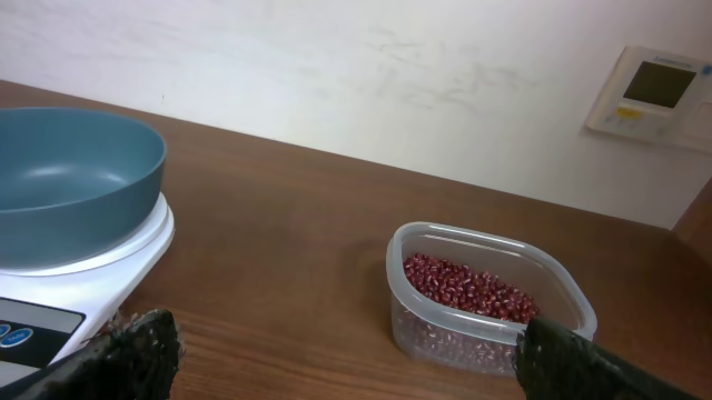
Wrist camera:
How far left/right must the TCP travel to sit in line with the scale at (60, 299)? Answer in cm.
left 21
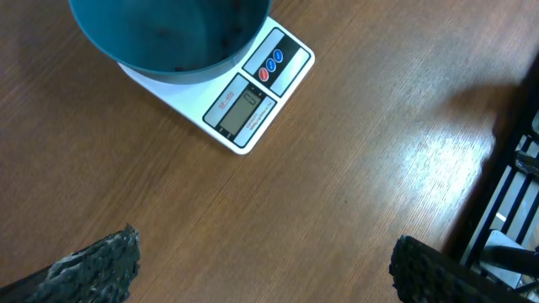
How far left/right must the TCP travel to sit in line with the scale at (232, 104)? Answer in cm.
left 4
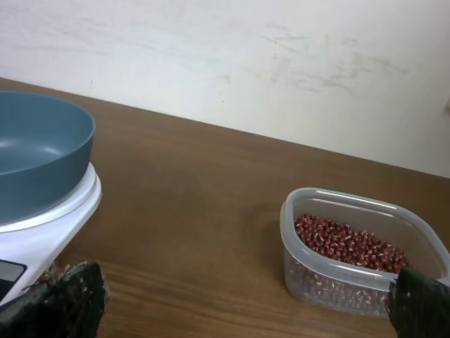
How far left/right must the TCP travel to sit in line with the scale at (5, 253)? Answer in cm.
left 21
